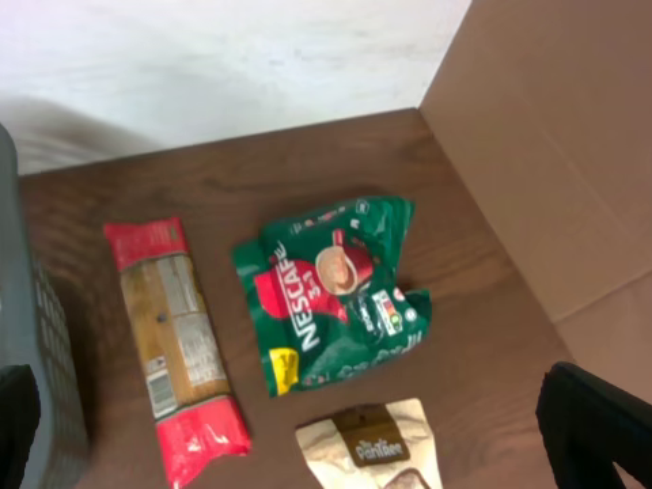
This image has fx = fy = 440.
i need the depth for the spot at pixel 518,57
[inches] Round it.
22 inches

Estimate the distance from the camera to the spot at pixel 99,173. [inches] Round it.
24 inches

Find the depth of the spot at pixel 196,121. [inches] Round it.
24 inches

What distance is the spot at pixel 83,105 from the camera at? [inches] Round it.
21 inches

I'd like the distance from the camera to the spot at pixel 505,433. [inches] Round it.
21 inches

